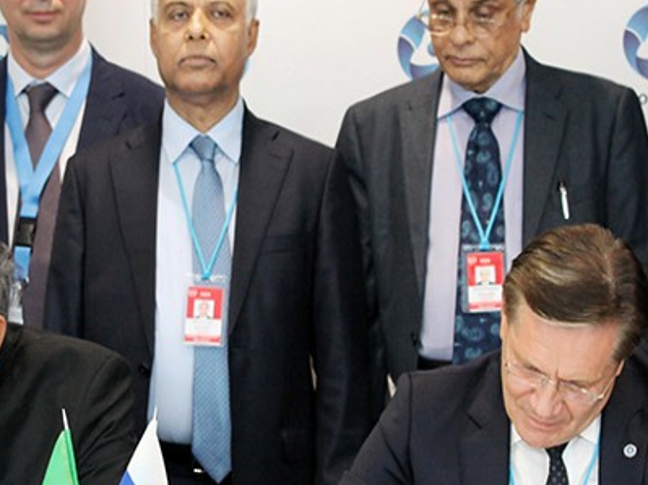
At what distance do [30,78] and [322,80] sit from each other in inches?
33.2

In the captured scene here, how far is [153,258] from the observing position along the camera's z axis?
4.19 meters

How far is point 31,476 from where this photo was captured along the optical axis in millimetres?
3456

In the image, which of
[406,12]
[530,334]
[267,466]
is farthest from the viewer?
[406,12]

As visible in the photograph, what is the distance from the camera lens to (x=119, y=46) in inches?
205

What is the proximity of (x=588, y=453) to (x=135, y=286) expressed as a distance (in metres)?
1.27

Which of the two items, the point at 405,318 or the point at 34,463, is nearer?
the point at 34,463

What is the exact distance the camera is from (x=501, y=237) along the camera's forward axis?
168 inches

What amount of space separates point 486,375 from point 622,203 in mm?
998

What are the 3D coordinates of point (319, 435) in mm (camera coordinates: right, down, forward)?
(-11, 432, 4196)

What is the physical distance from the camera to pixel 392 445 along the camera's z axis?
3392 millimetres

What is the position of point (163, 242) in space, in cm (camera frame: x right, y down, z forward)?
(-37, 0, 425)

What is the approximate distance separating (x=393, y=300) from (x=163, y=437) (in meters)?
0.61

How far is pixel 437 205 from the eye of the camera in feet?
14.1

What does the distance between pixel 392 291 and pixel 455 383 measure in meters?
0.87

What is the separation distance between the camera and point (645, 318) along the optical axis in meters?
3.21

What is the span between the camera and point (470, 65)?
425cm

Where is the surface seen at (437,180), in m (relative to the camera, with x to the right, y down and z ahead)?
(0.26, -0.14, 4.32)

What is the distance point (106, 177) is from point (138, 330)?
37 cm

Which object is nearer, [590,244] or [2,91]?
[590,244]

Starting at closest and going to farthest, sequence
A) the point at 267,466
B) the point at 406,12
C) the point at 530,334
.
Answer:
the point at 530,334 → the point at 267,466 → the point at 406,12

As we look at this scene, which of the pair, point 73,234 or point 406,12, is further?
point 406,12

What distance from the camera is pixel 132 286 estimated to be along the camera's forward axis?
417 centimetres
